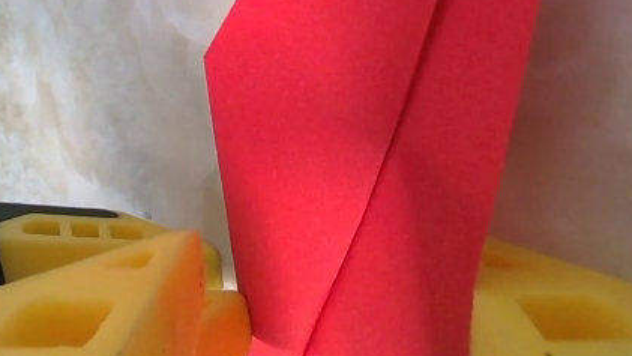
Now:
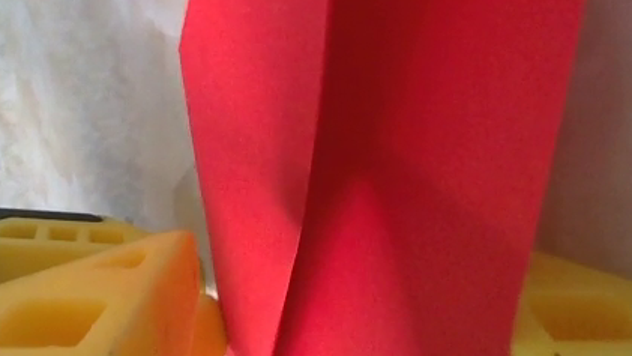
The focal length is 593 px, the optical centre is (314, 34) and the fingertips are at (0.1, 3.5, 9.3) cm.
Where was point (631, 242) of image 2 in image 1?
[610, 218]
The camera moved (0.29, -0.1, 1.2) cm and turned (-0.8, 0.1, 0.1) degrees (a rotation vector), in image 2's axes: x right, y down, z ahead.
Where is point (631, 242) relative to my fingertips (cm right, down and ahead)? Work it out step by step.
Match in image 1: (610, 218)
Lens distortion: small
Corrected for the turn = (610, 218) rotated by (0.8, -0.1, -0.1) degrees = (608, 208)
Parallax in y = 208 - 242 = -34 px
Pixels from centre = 208 - 34 = 174 px
Depth = (focal length * move down - pixels from centre * move ahead) / parallax = (593 * (-0.1) - 174 * 1.2) / (-34) = (-59.3 - 208.8) / (-34) = -268.1 / (-34) = 7.9 cm
Right of the camera = (x - centre x) * depth / focal length = (631 - 314) * 7.9 / 593 = 4.2 cm
Down from the camera = (y - centre y) * depth / focal length = (242 - 34) * 7.9 / 593 = 2.8 cm
Offset = (right, down, depth) - fingertips = (4.2, 2.8, 7.9) - (0.1, 3.5, 9.3) = (4.1, -0.7, -1.4) cm
Would closing now pinch that exact spot? maybe
